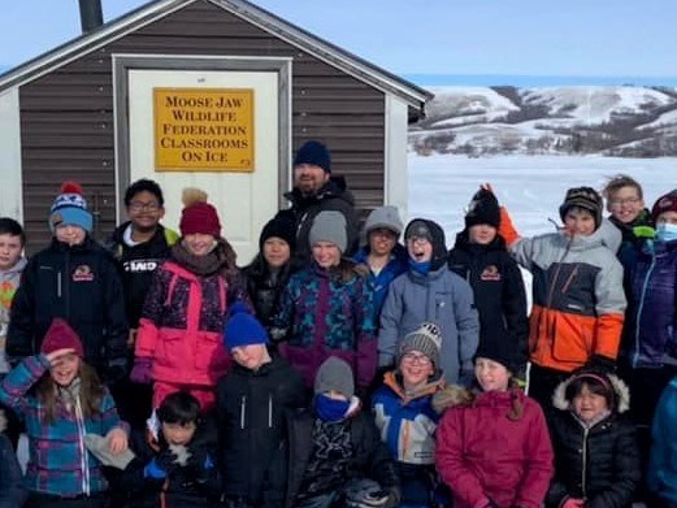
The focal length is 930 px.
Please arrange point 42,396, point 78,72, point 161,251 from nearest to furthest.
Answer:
point 42,396
point 161,251
point 78,72

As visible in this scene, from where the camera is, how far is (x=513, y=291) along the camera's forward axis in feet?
17.1

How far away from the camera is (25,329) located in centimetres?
472

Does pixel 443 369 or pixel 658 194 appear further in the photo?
pixel 658 194

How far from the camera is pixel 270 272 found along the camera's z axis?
5268 mm

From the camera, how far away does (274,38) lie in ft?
30.2

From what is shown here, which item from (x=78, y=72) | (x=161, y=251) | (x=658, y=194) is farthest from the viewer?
(x=658, y=194)

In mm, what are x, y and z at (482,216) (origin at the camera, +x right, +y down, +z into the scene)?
(796, -210, 5252)

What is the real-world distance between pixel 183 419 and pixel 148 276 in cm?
103

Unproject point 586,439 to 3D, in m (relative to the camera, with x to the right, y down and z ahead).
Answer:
(1.20, 0.90, 4.63)

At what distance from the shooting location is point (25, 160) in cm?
906

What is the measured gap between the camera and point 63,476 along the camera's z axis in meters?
4.46

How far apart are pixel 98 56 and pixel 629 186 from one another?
5.56 m

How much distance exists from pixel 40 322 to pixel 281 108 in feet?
16.2

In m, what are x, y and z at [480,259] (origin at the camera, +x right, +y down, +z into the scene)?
(0.79, 0.03, 5.30)

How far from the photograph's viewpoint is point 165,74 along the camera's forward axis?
901cm

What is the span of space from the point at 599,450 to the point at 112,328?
8.29 feet

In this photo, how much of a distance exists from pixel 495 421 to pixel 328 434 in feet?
2.65

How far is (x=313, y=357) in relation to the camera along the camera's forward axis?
16.3 feet

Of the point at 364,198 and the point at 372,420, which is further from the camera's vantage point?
the point at 364,198

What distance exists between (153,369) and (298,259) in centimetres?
105

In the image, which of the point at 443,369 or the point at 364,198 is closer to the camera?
the point at 443,369

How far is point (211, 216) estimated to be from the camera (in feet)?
16.0
